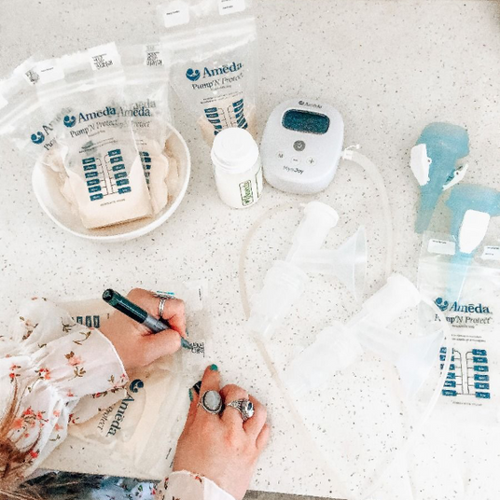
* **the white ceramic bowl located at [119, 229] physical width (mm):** 148
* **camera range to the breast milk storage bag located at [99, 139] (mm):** 877
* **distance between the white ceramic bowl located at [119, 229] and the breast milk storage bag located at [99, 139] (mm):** 94
